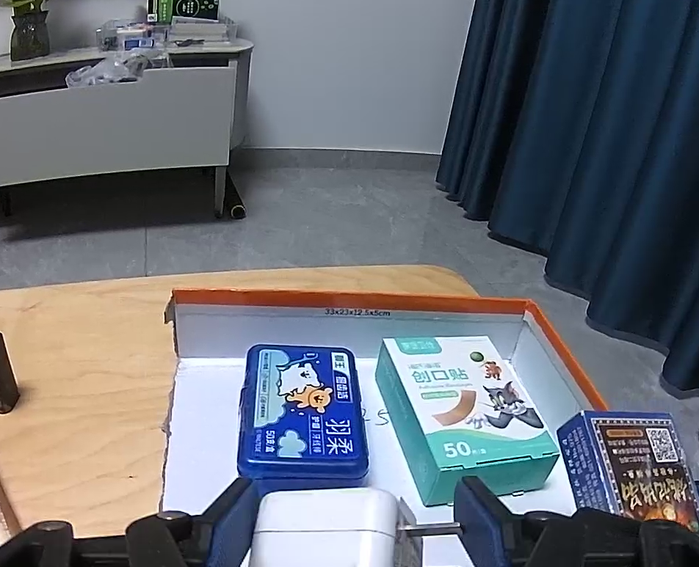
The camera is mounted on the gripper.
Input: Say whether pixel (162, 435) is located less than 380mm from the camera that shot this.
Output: yes
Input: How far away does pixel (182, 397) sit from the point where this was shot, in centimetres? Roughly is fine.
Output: 30cm, roughly.
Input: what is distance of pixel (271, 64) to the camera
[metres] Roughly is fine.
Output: 1.58m from the camera.
